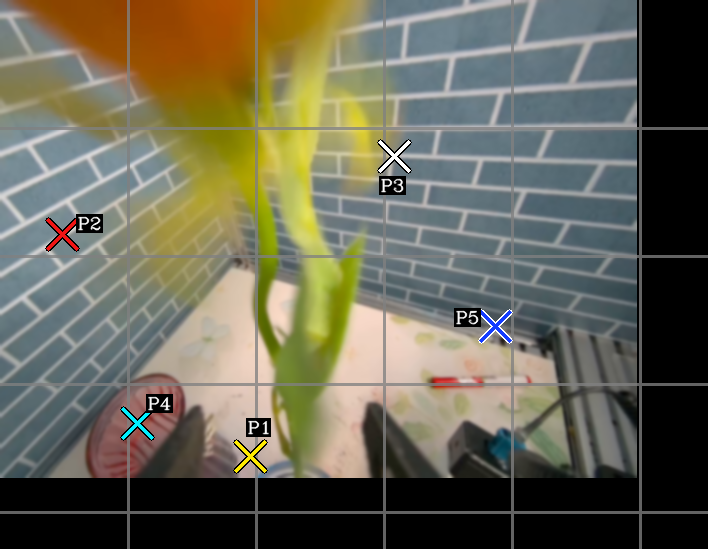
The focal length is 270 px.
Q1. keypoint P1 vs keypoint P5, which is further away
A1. keypoint P5

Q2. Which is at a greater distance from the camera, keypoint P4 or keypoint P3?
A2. keypoint P3

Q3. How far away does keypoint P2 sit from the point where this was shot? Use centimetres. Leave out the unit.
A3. 38.1

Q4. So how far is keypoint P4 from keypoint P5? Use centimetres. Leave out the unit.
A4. 65.7

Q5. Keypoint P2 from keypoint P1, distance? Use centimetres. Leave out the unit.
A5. 45.1

